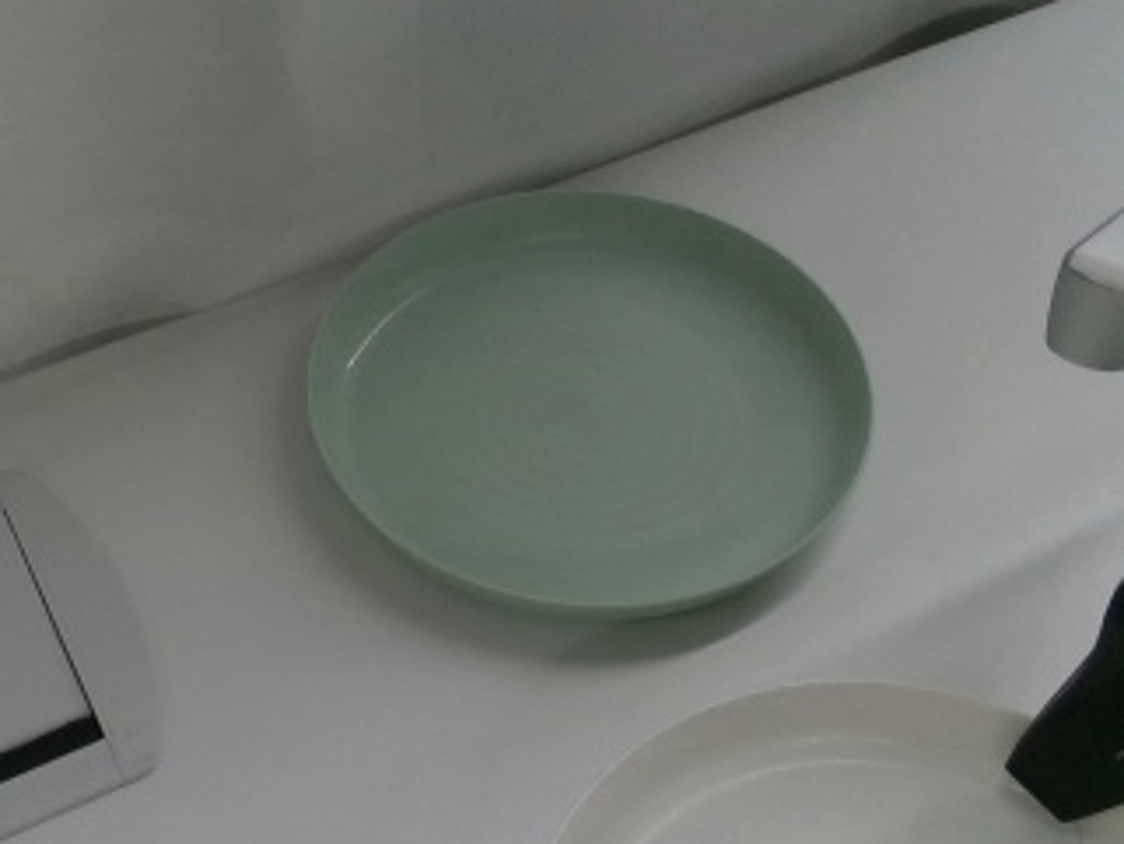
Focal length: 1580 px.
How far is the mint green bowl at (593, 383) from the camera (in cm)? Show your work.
Real span ≈ 18.8 cm
Edges: (309, 404), (870, 404)
Apparent span = 870 - 309 = 561 px
Distance from the camera = focal length · real span / apparent span = 1580 · 18.8 / 561 = 52.9 cm
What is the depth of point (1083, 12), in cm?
66.9
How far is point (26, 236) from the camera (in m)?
0.509
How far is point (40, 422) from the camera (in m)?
0.562
